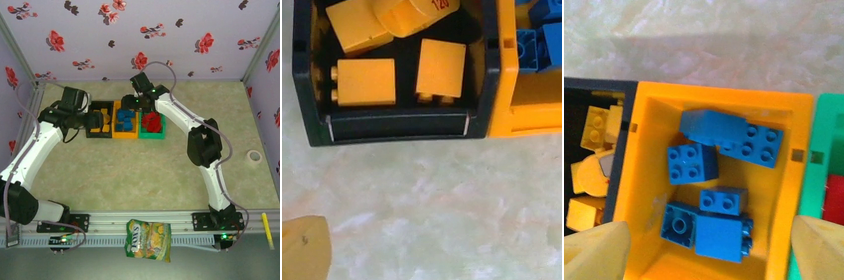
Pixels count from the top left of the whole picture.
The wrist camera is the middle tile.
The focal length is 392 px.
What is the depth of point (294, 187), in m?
0.279
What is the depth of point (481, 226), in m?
0.298
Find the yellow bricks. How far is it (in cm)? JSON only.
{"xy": [365, 81], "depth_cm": 26.5}
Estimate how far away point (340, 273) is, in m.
0.276
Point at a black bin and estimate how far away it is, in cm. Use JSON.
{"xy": [395, 127], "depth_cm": 26.0}
